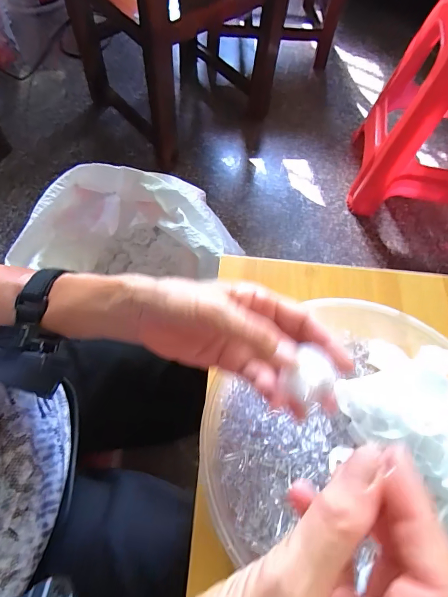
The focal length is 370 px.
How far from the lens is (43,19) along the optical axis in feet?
4.206

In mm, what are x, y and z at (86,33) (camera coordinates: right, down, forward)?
(-365, -700, 951)

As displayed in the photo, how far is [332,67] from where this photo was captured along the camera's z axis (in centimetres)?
129.1

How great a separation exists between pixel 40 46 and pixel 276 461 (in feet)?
5.401

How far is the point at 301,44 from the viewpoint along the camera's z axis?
1.273 meters

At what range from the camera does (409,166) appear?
913 mm

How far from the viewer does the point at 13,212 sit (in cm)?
100.2

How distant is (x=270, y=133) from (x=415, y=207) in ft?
1.627

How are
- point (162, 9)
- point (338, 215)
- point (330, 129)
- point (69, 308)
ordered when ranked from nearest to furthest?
point (69, 308) < point (162, 9) < point (338, 215) < point (330, 129)

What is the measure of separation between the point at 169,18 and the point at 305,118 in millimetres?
627

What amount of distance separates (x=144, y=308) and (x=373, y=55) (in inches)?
60.74

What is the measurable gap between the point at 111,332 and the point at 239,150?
1026 mm

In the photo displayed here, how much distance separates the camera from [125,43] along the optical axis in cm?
122.6

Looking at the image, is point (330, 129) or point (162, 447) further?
point (330, 129)

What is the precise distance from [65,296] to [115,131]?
3.363ft

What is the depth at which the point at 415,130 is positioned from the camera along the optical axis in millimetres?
855

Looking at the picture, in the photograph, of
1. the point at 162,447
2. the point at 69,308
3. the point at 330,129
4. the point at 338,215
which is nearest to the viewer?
the point at 69,308

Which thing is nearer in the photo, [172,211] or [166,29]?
[172,211]

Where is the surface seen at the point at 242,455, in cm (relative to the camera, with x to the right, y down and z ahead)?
(1.3, 11.7, 27.7)

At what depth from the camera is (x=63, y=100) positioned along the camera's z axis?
1221 mm

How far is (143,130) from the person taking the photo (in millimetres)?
1096

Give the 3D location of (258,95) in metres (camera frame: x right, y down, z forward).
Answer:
(0.112, -0.665, 1.199)

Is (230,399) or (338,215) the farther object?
(338,215)
